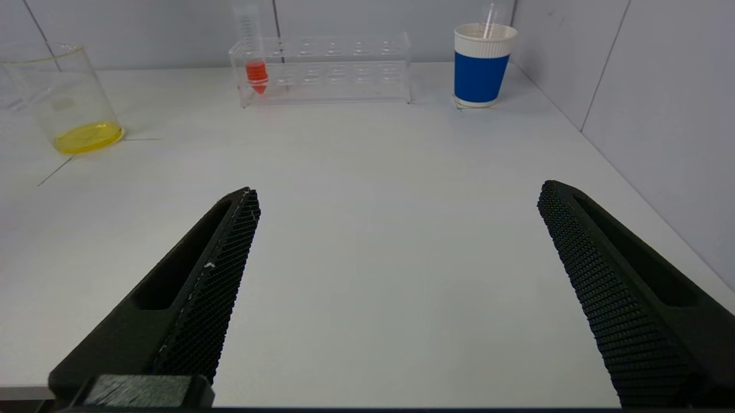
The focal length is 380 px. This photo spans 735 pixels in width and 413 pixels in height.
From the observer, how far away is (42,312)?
0.850ft

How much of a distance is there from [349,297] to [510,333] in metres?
0.109

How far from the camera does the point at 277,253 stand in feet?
0.984

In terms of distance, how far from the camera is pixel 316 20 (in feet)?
2.051

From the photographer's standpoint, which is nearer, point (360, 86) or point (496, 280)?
point (496, 280)

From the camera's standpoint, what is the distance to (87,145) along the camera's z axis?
43.0cm

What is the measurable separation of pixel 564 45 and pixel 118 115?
0.605 meters

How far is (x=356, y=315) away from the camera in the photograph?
0.252m

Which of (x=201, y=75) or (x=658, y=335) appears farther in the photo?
(x=201, y=75)

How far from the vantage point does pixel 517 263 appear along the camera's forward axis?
0.943 feet

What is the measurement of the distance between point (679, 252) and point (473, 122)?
0.257 meters

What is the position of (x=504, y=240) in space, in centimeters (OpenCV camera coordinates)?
(11.0, 2.4, 30.7)

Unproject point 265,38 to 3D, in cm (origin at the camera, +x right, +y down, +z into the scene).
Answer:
(-18.1, -29.9, 64.0)

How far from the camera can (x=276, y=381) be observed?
218mm

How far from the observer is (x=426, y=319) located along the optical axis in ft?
0.817

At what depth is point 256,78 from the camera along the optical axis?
1.658 ft

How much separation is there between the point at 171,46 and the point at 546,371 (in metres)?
0.728

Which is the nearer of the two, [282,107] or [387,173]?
[387,173]

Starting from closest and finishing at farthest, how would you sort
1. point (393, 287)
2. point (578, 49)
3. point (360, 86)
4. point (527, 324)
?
point (527, 324), point (393, 287), point (578, 49), point (360, 86)

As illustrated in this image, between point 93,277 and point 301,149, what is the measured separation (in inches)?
9.07

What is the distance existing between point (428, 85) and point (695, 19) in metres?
0.326

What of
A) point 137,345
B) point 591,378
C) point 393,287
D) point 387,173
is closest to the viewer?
point 137,345

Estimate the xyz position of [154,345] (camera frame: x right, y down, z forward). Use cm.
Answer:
(-3.9, 2.4, 6.8)
